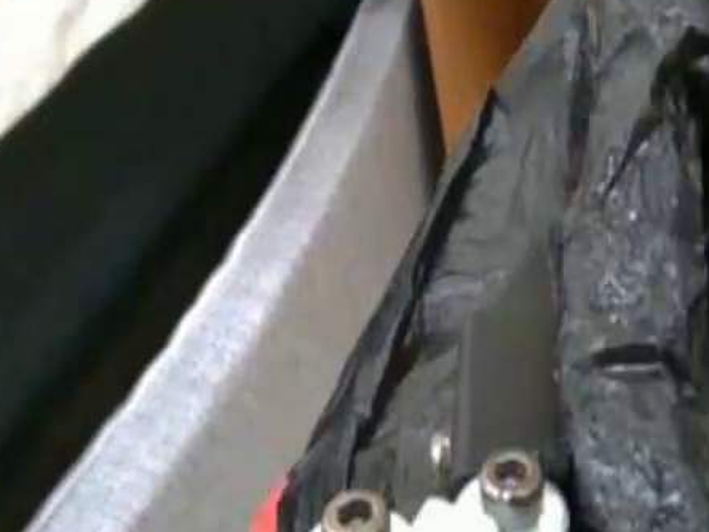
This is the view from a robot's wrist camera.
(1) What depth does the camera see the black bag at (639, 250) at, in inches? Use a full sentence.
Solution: From the viewpoint of this photo, the black bag at (639, 250) is 3.9 in away.
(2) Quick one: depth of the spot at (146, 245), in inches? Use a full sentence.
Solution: The camera is separated from the spot at (146, 245) by 20.9 in.
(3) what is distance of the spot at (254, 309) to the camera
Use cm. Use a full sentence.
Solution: The z-distance from the camera to the spot at (254, 309) is 50.1 cm.
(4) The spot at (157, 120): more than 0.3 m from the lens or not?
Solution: Yes
